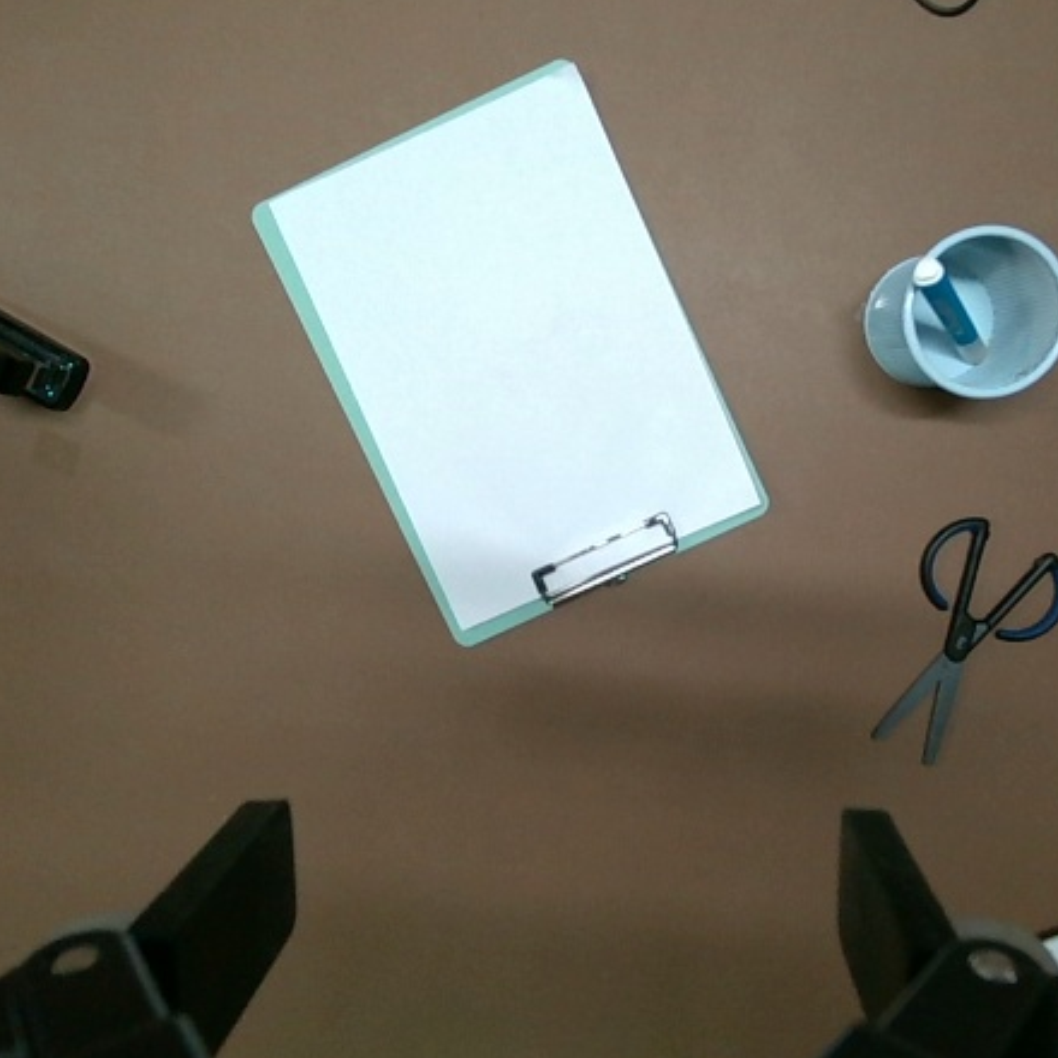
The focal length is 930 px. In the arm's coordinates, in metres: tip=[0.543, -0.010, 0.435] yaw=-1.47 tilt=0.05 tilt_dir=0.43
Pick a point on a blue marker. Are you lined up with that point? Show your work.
Blue marker: at (931, 282)
Where the gripper would land: (624, 540)
Offset right in the image ≈ 0.161 m
Offset up in the image ≈ 0.143 m
Image right, in the arm's axes = (cos(yaw), sin(yaw)) = (cos(-1.47), sin(-1.47)) = (0.101, -0.995)
Image up, in the arm's axes = (-sin(yaw), cos(yaw)) = (0.995, 0.101)
Move = offset right · image right + offset up · image up = 0.161 · (0.101, -0.995) + 0.143 · (0.995, 0.101) = (0.159, -0.146) m
Target = tip + move = (0.543, -0.010) + (0.159, -0.146) = (0.702, -0.156) m
Length of the move = √(0.159² + (-0.146)²) = 0.216 m
Lined up (within 0.02 m)? 0.216 ≥ 0.02, so no
